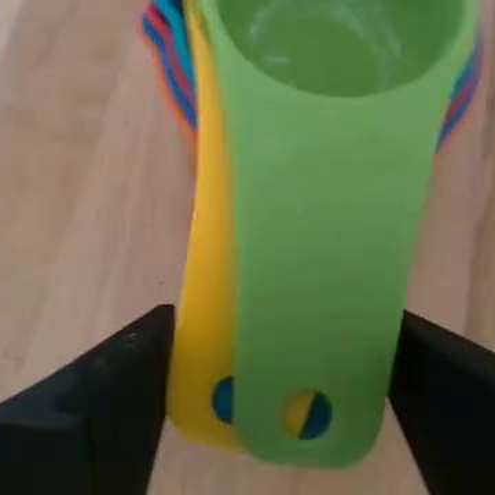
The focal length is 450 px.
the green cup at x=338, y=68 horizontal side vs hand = right
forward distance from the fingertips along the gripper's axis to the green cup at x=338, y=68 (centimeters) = 2.3
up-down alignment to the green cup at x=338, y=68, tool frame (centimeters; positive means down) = -6.1
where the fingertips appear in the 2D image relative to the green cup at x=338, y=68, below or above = below
